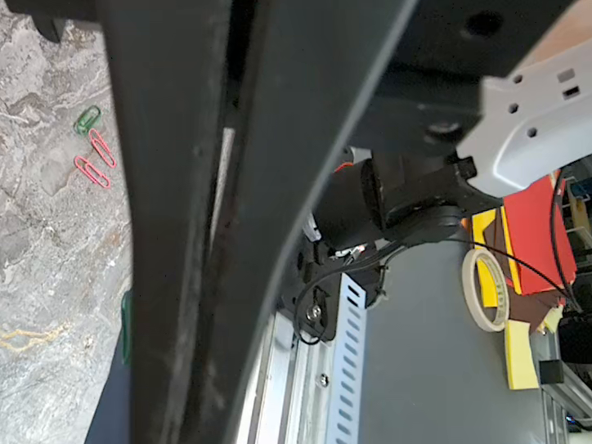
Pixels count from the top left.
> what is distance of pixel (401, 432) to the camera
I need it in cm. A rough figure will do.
52 cm
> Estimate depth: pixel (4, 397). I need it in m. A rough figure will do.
0.25 m
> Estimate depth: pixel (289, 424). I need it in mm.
410 mm
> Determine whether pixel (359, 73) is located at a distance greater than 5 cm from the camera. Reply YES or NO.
YES
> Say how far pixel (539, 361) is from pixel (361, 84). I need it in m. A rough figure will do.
0.81 m
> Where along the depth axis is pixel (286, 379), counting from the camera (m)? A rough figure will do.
0.42 m
